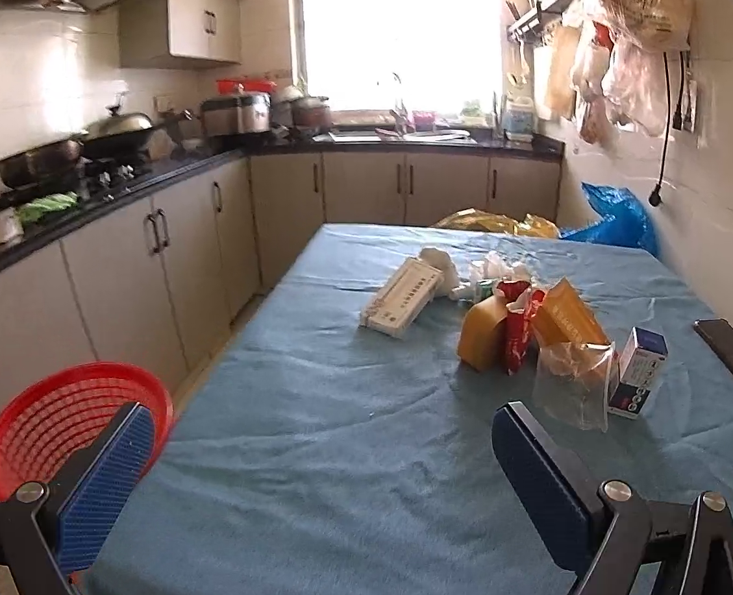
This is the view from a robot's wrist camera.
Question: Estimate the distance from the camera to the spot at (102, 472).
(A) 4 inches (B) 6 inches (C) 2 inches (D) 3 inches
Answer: (D) 3 inches

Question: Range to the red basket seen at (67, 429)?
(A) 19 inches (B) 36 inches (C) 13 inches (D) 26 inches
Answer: (C) 13 inches

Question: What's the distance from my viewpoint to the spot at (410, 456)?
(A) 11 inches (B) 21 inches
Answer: (A) 11 inches

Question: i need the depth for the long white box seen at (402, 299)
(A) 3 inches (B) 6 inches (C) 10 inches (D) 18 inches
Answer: (D) 18 inches

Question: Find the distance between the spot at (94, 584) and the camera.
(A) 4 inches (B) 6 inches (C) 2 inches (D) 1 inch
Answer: (B) 6 inches

